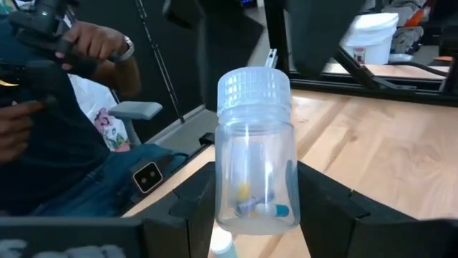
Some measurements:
- Is the bottle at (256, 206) less than 1 centimetre wide from edge to edge? Write 1 for yes and 0 for no.
- 0
- If the bottle at (256, 206) marks the destination, how far should the white cap at (222, 236) travel left/right, up/down and forward/back as the camera sees it?
- 1.7 centimetres right; 8.1 centimetres up; 15.2 centimetres back
